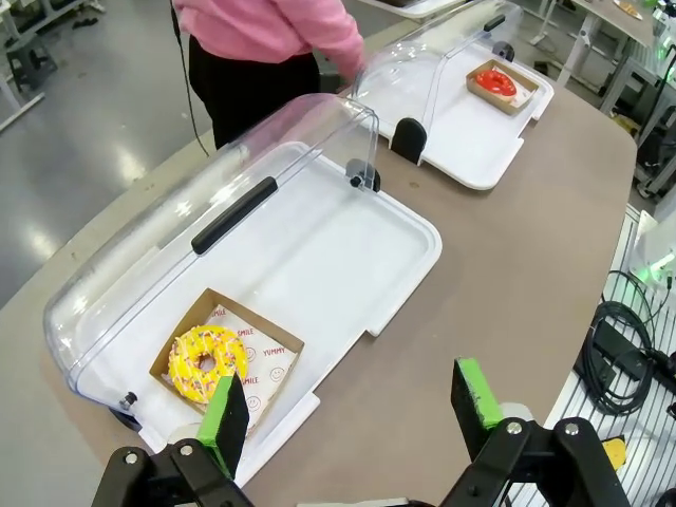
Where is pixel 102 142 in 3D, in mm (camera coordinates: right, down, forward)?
(-1401, -698, 1904)

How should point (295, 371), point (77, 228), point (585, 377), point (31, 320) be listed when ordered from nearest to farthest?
point (295, 371)
point (585, 377)
point (31, 320)
point (77, 228)

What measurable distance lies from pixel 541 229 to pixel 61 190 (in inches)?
87.52

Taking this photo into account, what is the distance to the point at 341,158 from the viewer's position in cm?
52.3

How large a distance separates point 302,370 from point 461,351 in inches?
7.93

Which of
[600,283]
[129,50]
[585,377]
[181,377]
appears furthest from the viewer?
[129,50]

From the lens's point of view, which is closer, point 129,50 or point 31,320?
point 31,320

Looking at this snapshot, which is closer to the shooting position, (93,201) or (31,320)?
(31,320)

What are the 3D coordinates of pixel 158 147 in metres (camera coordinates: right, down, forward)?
(-0.985, -0.616, 1.886)

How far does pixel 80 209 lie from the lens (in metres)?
1.657

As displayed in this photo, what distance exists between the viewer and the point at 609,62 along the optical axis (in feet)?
8.602

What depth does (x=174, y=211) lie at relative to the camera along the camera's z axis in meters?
0.332

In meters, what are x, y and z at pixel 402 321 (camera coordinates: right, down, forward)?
(0.083, 0.080, 0.479)

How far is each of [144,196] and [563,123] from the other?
1.733 m

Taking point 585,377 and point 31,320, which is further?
point 31,320

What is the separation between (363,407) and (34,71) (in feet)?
11.474

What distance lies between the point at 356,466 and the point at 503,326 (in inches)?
10.43

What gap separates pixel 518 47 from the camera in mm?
2539

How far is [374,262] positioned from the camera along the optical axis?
509 millimetres

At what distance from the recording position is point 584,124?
719 millimetres

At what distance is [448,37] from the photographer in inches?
19.55

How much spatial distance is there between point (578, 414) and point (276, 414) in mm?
539

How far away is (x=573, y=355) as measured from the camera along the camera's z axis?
462 mm
